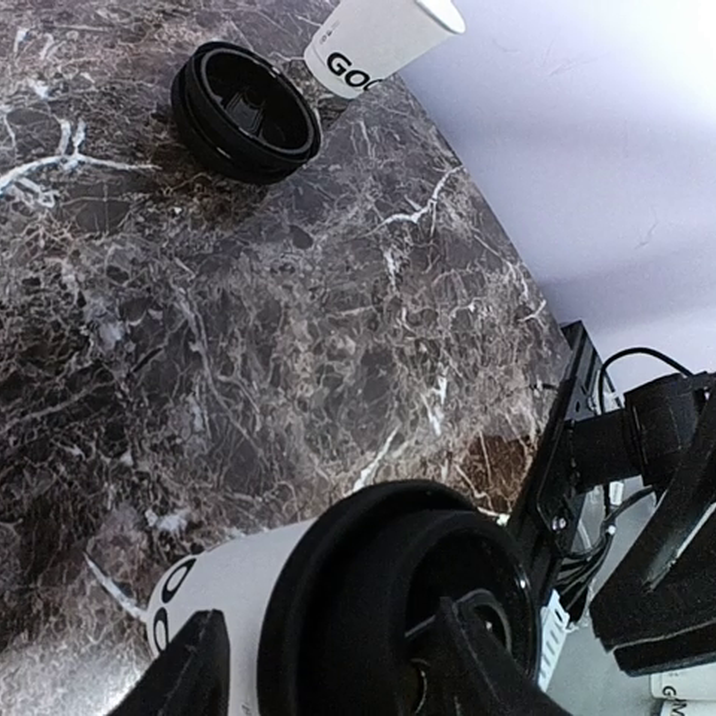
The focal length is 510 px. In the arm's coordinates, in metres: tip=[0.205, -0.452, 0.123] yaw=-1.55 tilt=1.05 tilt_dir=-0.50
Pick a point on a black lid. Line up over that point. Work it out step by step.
Black lid: at (249, 103)
Spot straight below the gripper: (331, 631)
Offset right in the image ≈ 0.018 m (measured in the arm's xy plane; from this camera angle, the point appears left of the landing spot)
Offset up in the image ≈ 0.263 m
Image right, in the arm's axes = (cos(yaw), sin(yaw)) = (cos(-1.55), sin(-1.55)) = (0.021, -1.000)
Image up, in the arm's axes = (-sin(yaw), cos(yaw)) = (1.000, 0.021)
Move = offset right * image right + offset up * image up = 0.018 * (0.021, -1.000) + 0.263 * (1.000, 0.021) = (0.263, -0.012) m
Goal = tip + move = (0.205, -0.452) + (0.263, -0.012) = (0.468, -0.464) m
Distance to move = sqrt(0.263^2 + (-0.012)^2) = 0.263 m
Lined up before the move (within 0.02 m)? 0.263 >= 0.02, so no
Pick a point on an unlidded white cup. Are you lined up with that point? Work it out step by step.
Unlidded white cup: at (369, 38)
Spot straight below the gripper: (331, 631)
Offset right in the image ≈ 0.086 m
Offset up in the image ≈ 0.361 m
Image right, in the arm's axes = (cos(yaw), sin(yaw)) = (cos(-1.55), sin(-1.55)) = (0.021, -1.000)
Image up, in the arm's axes = (-sin(yaw), cos(yaw)) = (1.000, 0.021)
Move = offset right * image right + offset up * image up = 0.086 * (0.021, -1.000) + 0.361 * (1.000, 0.021) = (0.363, -0.078) m
Goal = tip + move = (0.205, -0.452) + (0.363, -0.078) = (0.568, -0.530) m
Distance to move = sqrt(0.363^2 + (-0.078)^2) = 0.371 m
Lined up (within 0.02 m)? 0.371 >= 0.02, so no
